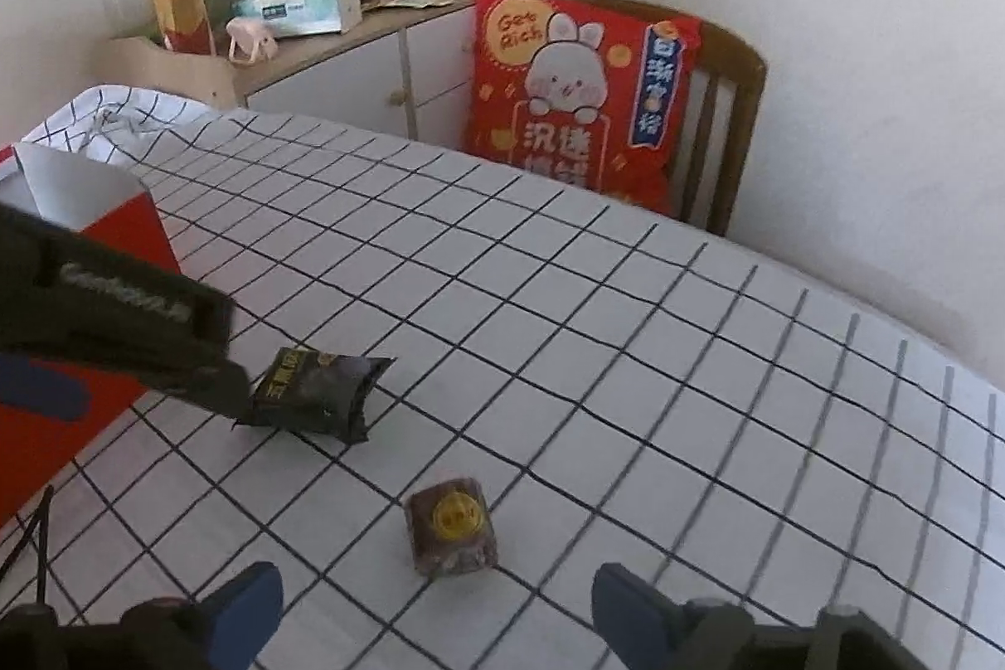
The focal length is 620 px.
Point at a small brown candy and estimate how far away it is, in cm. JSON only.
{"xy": [451, 531], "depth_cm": 23.3}
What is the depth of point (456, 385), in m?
0.316
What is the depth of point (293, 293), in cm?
37.7
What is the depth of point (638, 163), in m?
0.852
